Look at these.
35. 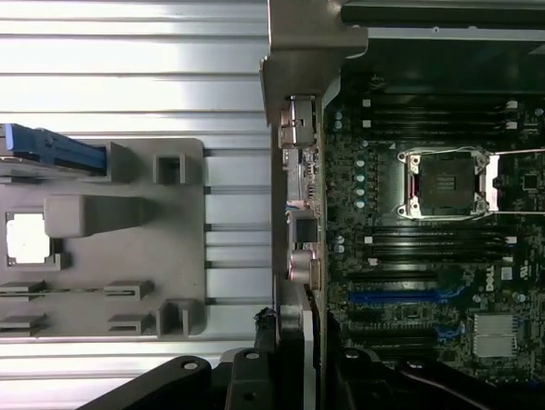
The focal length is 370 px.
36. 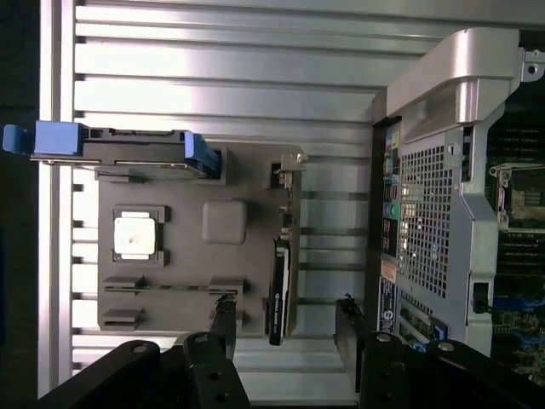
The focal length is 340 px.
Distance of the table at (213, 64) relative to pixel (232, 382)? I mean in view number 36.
0.351 m or so.
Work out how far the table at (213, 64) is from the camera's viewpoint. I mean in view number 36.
I'd say 0.364 m.
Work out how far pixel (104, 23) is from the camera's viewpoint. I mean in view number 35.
Maybe 0.391 m.
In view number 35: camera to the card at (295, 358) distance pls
Depth: 0.114 m.
